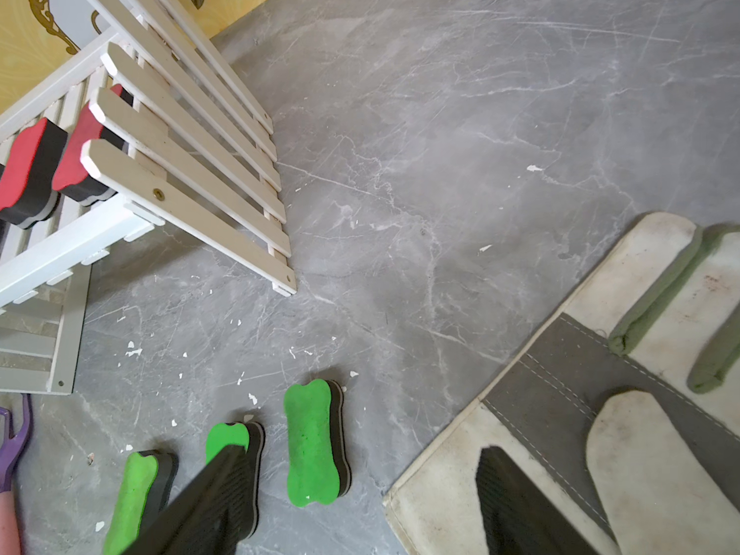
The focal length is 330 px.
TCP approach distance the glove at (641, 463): 5cm
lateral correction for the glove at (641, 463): right: 14cm
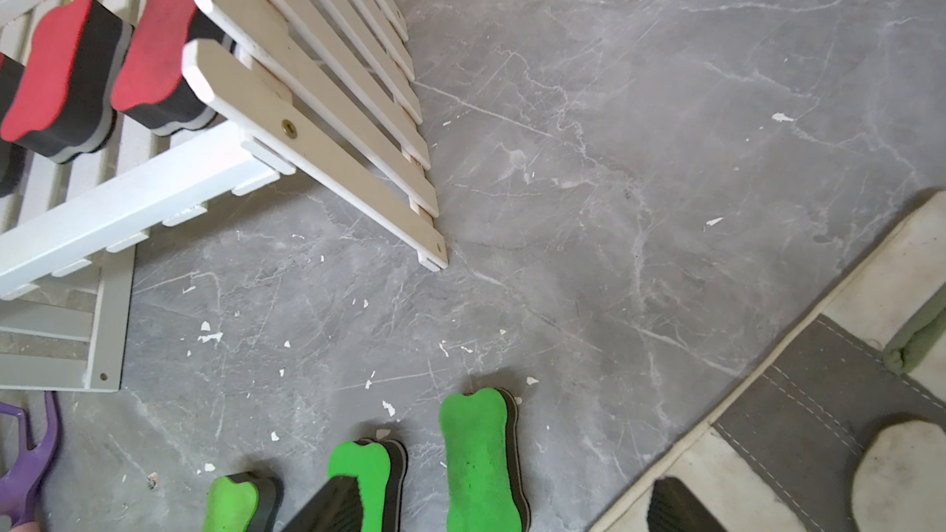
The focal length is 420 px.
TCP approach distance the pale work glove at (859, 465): 6cm
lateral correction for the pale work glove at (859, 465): right: 15cm
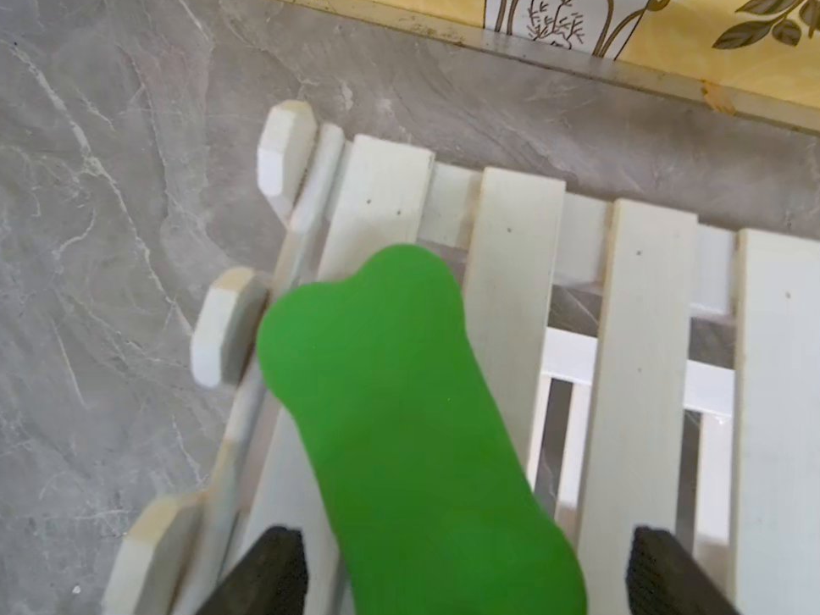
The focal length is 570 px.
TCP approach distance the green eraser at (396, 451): 1cm
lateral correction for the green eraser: left: 1cm
